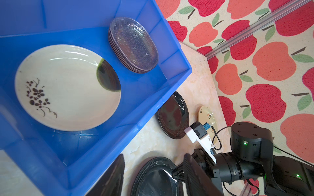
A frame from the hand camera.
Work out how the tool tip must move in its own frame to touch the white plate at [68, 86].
Left by 15.4 cm; up by 1.3 cm; forward by 12.5 cm

